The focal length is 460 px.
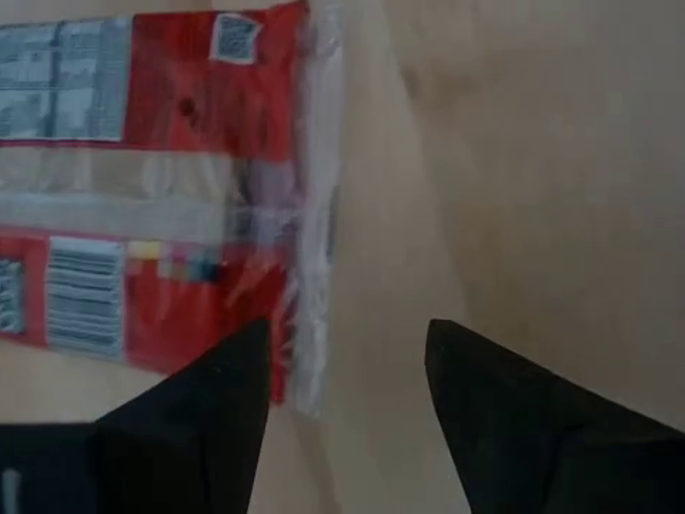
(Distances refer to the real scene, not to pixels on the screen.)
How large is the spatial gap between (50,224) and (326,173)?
0.293ft

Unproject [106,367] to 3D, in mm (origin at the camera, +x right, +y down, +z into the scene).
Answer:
(-76, 35, 142)

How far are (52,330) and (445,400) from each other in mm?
120

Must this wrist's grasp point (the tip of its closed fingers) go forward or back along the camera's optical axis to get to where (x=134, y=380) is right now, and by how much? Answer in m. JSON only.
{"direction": "forward", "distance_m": 0.030}

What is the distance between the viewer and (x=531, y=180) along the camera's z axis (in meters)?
0.117

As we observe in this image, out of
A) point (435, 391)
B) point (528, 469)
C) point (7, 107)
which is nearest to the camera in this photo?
point (528, 469)

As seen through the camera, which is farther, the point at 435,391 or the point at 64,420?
the point at 64,420

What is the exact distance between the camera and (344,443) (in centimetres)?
12.7

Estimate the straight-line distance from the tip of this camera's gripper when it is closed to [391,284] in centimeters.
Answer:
2.1

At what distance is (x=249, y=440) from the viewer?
8.1 cm

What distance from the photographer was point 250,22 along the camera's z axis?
0.124 meters

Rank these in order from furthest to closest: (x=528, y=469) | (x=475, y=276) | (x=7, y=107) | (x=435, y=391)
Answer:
(x=7, y=107)
(x=475, y=276)
(x=435, y=391)
(x=528, y=469)

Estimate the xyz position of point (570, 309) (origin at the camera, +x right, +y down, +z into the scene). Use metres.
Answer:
(0.055, 0.013, 0.116)

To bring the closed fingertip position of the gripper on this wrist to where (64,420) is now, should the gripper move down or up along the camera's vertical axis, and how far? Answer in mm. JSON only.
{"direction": "down", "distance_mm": 35}

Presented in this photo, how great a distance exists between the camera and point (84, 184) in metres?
0.138

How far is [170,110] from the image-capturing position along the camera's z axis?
5.14 inches

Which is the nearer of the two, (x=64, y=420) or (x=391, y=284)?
(x=391, y=284)

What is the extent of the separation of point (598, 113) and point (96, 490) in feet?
0.406

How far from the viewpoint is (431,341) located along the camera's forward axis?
0.103 metres

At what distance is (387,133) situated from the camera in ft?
0.406

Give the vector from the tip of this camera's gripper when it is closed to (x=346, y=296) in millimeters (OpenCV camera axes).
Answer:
(-2, -9, 17)

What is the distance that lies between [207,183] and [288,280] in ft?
0.119

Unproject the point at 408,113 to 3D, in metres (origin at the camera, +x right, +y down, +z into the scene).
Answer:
(0.017, -0.038, 0.122)

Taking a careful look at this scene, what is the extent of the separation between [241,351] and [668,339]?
99mm

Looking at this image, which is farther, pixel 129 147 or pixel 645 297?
pixel 129 147

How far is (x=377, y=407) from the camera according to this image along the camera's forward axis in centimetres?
12.5
